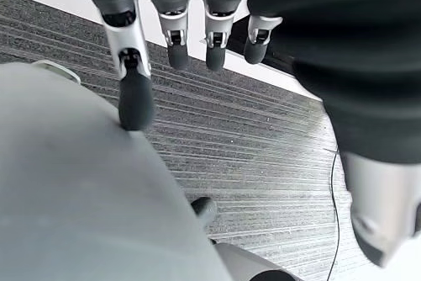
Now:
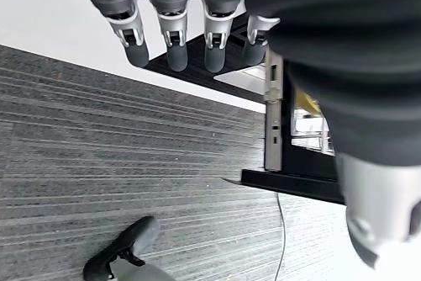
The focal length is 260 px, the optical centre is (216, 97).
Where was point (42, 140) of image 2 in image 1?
hidden
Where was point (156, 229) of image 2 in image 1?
[213, 210]
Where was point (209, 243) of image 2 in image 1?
[263, 231]
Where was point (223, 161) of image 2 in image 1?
[278, 148]
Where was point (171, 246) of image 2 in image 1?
[226, 230]
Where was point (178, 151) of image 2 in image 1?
[233, 134]
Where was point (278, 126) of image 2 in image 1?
moved
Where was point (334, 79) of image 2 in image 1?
on the gripper
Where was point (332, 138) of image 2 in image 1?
on the gripper
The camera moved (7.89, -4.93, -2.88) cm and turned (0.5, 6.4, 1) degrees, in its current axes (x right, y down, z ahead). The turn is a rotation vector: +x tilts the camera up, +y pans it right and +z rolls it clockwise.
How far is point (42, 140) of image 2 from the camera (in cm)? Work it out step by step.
In image 1: hidden, so can't triangulate
Depth by eye ≈ 54.4 cm
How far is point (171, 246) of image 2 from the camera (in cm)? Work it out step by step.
In image 1: (226, 230)
Lens distortion: small
Without the rotation = (226, 230) rotated by (-0.5, -6.4, -1) degrees = (199, 233)
Disparity in x = 199 − 171 = 28 px
Pixels from centre = 199 − 216 = -17 px
Depth = (focal length × move right − pixels from centre × move ahead) / disparity = (260 × 7.89 − (-17) × (-2.88)) / 28 = (2051.4 − 48.96) / 28 = 2002.44 / 28 = 71.5 cm
